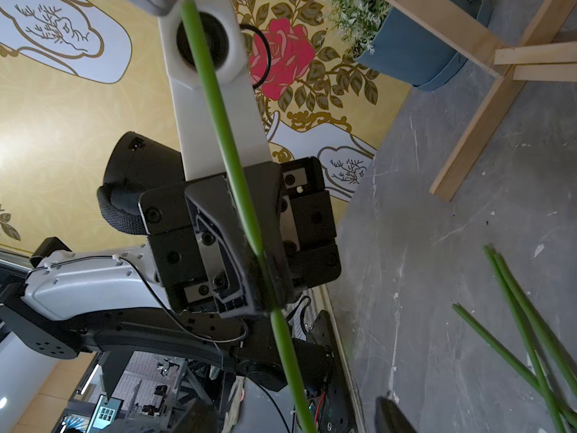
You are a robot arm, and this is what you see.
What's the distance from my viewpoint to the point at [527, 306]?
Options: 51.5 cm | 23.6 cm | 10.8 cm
23.6 cm
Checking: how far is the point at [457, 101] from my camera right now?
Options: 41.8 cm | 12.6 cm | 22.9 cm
41.8 cm
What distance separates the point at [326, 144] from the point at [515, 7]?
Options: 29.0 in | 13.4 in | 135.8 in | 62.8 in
13.4 in
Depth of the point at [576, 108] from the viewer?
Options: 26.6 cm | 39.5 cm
26.6 cm
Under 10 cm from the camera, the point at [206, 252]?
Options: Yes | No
No
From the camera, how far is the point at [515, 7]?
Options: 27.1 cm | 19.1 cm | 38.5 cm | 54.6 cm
38.5 cm
